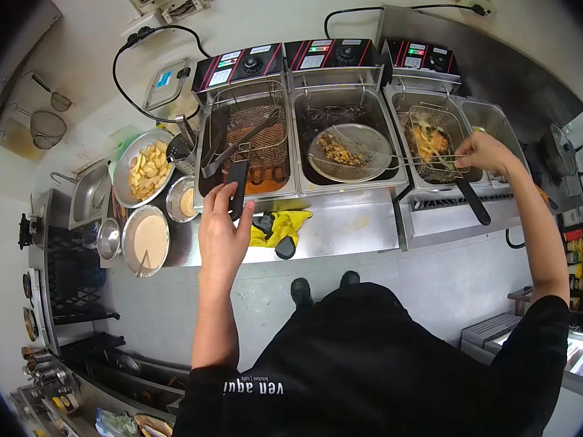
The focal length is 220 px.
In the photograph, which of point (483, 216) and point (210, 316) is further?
point (483, 216)

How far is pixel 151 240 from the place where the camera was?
664mm

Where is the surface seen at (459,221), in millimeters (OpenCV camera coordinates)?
(551, 4, 588)

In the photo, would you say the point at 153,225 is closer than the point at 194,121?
No

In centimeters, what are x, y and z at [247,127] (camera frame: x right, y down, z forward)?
(-12.7, -26.0, 59.3)

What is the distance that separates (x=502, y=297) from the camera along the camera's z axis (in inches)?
44.84

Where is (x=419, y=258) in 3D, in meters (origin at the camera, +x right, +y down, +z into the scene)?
(0.863, 0.260, 1.316)

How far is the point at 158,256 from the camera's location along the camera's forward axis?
0.66 metres

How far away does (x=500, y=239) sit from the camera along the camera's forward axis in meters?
1.17

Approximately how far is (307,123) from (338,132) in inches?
4.23

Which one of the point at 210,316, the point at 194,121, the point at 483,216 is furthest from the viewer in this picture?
the point at 194,121

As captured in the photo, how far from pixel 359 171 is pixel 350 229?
0.663 ft

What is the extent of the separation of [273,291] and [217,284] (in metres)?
1.19

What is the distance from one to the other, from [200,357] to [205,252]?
0.611 feet

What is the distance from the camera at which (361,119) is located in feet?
2.07

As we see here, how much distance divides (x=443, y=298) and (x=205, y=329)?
159.7 cm

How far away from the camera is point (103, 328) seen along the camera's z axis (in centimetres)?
149.3

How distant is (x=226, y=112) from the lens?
563mm

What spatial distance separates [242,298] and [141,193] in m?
0.99

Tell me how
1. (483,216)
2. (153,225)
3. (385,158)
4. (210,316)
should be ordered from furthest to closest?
(153,225) > (385,158) > (483,216) > (210,316)

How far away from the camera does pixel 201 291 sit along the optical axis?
0.951 feet

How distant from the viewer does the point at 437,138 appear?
0.58 meters

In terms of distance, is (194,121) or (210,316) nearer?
(210,316)
